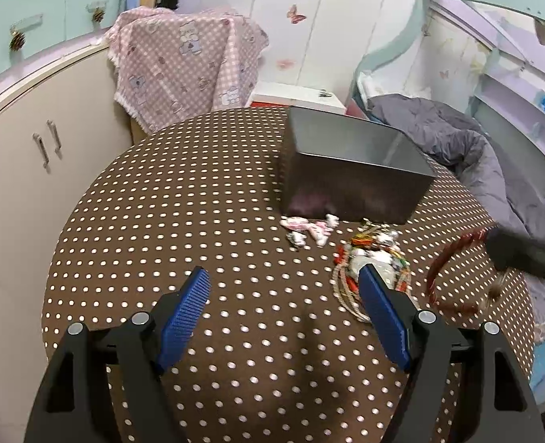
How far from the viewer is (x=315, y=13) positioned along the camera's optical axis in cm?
109.1

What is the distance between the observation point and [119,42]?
58.7 centimetres

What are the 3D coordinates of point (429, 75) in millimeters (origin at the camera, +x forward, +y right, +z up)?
(1324, 1171, 1069)

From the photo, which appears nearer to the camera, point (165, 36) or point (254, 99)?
point (165, 36)

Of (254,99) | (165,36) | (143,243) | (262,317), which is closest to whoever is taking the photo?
(262,317)

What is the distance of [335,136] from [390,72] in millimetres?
1668

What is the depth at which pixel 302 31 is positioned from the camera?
1189mm

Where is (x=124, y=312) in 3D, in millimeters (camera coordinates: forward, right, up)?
(137, -100, -63)

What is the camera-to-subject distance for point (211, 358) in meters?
0.132

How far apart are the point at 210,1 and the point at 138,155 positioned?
145.4 cm

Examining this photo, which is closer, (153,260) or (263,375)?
(263,375)

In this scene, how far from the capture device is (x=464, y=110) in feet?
4.847

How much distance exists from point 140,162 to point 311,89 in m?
1.496

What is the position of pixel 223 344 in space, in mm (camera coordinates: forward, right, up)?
(139, -31, -77)

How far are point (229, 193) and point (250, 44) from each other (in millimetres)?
1150

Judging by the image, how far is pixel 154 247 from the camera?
0.177 meters

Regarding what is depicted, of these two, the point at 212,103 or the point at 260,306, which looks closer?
the point at 260,306

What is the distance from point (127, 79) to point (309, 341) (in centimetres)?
102.7

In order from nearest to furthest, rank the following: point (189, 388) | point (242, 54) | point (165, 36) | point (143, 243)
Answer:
point (189, 388) < point (143, 243) < point (165, 36) < point (242, 54)

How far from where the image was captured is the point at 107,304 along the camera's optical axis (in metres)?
0.138

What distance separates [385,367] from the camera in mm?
138

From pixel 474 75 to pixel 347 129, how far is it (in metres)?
2.152

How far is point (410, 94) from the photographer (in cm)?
144.1
